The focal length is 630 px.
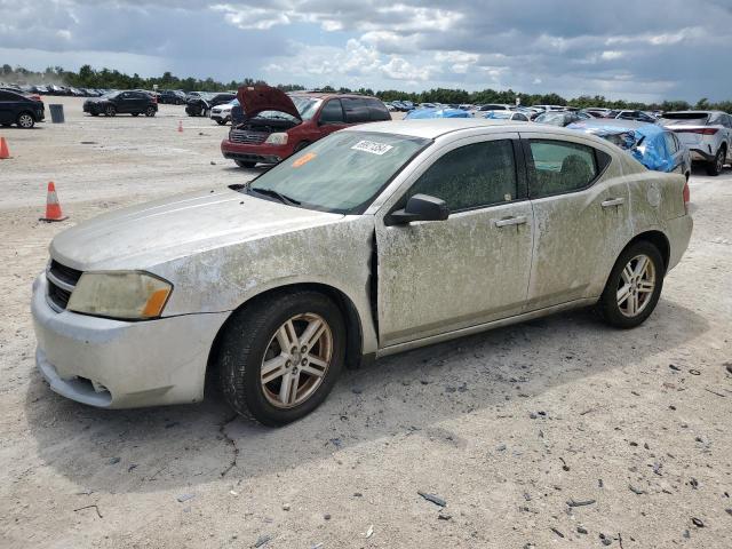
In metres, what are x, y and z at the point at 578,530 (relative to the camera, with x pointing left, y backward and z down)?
(-0.93, -2.77, 1.12)

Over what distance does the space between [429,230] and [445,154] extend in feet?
1.75

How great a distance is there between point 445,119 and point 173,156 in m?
14.4

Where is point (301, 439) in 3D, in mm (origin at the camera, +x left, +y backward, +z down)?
(346, -3383, 885)

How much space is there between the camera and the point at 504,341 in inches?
189

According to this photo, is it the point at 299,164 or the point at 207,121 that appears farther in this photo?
the point at 207,121

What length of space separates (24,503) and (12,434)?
2.12 ft

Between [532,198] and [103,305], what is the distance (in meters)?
2.77

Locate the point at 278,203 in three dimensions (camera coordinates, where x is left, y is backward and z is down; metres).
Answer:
(0.54, -3.93, -0.44)

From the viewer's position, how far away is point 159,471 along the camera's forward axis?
121 inches

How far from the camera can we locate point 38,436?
10.9ft

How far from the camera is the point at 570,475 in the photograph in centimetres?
315

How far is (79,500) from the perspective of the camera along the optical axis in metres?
2.85

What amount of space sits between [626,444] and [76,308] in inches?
117

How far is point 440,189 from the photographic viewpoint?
3896 mm

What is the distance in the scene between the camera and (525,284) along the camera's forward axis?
4273mm

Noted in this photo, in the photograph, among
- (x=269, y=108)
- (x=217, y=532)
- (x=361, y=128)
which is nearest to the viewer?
(x=217, y=532)

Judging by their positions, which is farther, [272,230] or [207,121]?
[207,121]

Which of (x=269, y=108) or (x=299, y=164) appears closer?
(x=299, y=164)

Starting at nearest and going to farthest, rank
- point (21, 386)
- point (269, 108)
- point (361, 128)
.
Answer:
1. point (21, 386)
2. point (361, 128)
3. point (269, 108)

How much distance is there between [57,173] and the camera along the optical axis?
526 inches

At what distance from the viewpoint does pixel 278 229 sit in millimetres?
3398

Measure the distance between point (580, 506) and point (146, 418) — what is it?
7.62 ft
